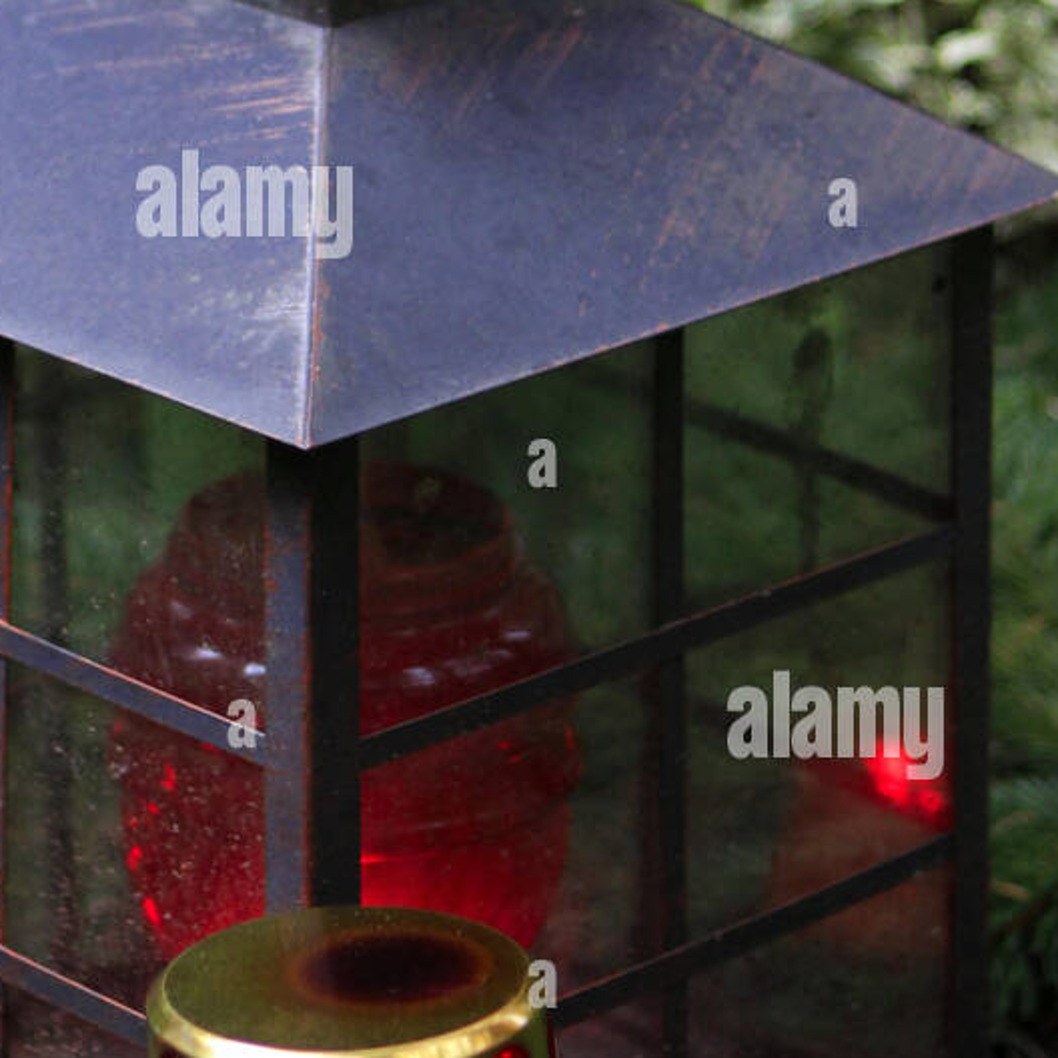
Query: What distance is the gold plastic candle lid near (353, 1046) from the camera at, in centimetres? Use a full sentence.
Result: The distance from the camera to the gold plastic candle lid near (353, 1046) is 71cm.
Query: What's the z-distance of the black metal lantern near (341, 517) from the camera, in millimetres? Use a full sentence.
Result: The black metal lantern near (341, 517) lies at roughly 784mm from the camera.
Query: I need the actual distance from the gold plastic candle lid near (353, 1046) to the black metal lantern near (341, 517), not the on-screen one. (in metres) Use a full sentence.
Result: The distance from the gold plastic candle lid near (353, 1046) to the black metal lantern near (341, 517) is 0.10m.
